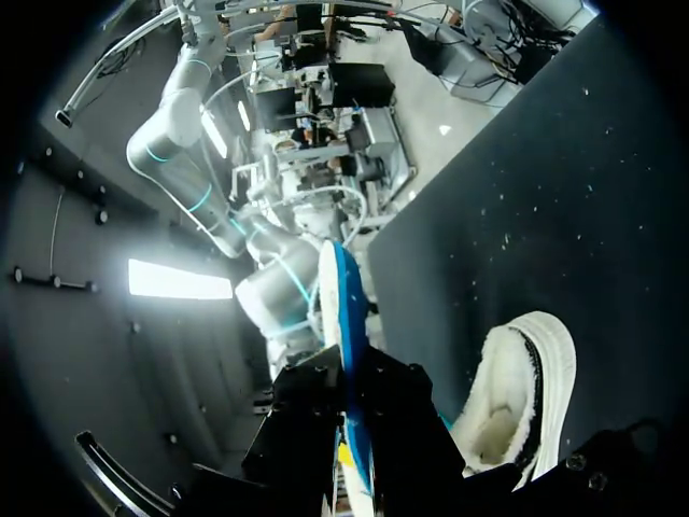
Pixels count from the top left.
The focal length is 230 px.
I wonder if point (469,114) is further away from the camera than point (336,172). No
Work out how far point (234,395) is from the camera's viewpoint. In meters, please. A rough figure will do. 3.4 meters
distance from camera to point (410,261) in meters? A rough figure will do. 0.4 meters
